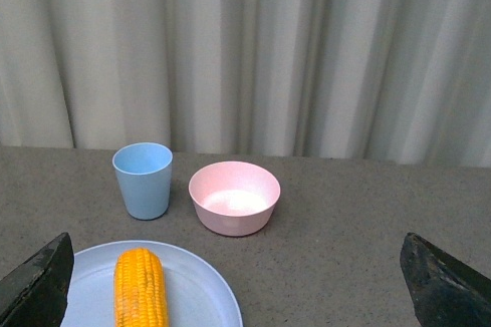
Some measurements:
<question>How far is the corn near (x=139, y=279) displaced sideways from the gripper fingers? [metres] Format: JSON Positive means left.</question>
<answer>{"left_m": 0.062}</answer>
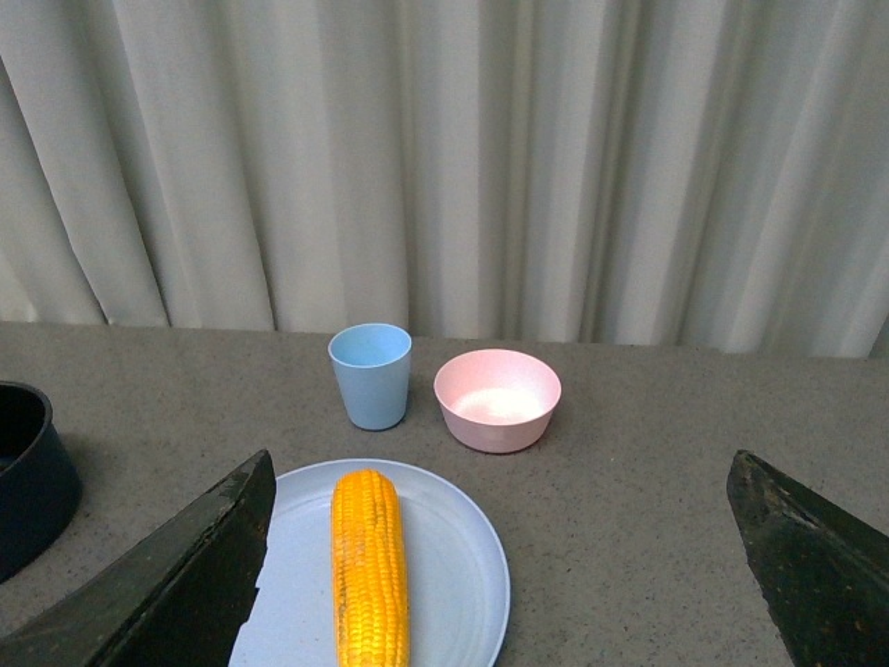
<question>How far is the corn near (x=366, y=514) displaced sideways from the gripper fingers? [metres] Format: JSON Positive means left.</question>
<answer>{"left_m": 0.062}</answer>
